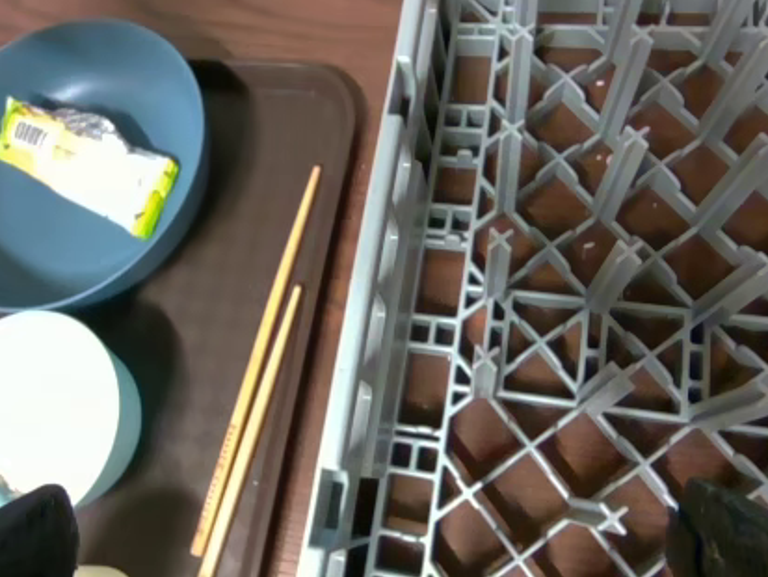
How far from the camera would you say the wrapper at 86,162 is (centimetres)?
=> It's 38.1 cm away.
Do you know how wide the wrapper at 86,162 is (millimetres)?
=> That'd be about 59 mm.
